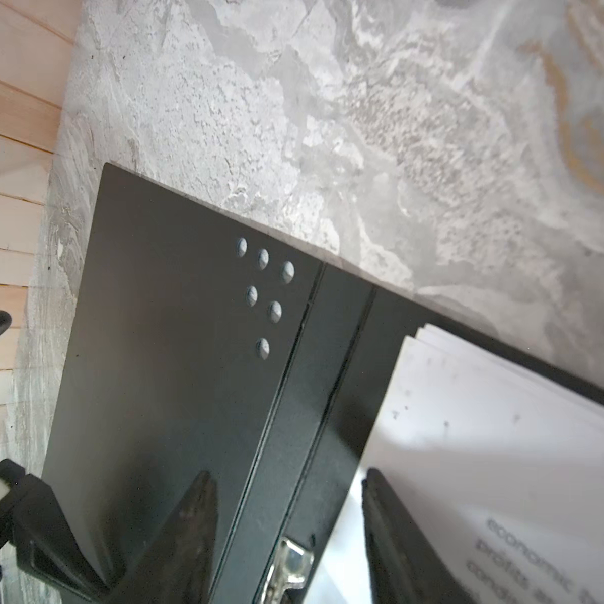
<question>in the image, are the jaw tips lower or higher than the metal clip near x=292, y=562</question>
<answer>higher</answer>
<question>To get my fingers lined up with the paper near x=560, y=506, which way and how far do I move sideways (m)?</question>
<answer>right 0.057</answer>
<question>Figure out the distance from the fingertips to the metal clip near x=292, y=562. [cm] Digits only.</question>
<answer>4.1</answer>
